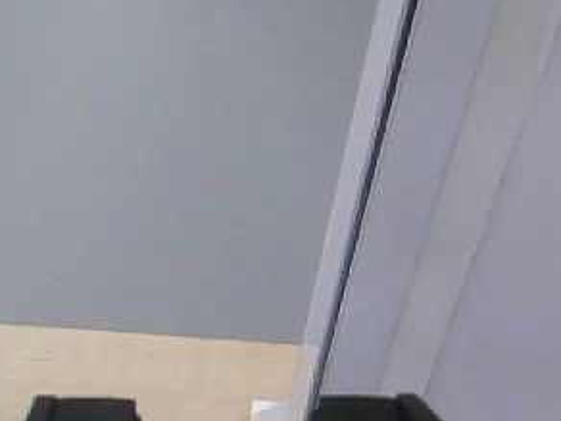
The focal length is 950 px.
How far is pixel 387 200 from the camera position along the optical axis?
457 mm

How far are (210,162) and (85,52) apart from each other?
429 mm

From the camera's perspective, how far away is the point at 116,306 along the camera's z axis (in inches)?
57.38

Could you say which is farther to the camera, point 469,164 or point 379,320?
point 379,320

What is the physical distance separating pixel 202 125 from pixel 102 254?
0.413 m

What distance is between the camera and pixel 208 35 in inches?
82.92

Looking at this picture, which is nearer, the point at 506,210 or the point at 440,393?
the point at 506,210

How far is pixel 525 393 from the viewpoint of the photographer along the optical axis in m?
0.567

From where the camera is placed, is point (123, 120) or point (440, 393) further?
point (123, 120)

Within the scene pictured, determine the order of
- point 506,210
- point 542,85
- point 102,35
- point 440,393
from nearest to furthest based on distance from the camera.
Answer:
point 542,85 → point 506,210 → point 440,393 → point 102,35

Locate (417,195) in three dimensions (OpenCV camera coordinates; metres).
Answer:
(0.065, -0.007, 0.457)

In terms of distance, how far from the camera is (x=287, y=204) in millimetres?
1704

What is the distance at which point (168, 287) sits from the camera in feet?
4.933

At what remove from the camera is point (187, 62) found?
201.4cm

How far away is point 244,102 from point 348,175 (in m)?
1.431

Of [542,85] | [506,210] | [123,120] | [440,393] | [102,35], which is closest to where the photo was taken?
[542,85]

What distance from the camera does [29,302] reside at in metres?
1.438

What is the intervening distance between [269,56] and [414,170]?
5.454 feet

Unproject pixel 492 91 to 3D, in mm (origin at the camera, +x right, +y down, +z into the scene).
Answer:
(92, -52, 424)

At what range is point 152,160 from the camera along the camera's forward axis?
174.6 cm

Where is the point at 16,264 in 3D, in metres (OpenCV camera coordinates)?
(-0.416, 0.085, 1.495)

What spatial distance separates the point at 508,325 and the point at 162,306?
995 mm

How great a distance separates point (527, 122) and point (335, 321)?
15.1 centimetres
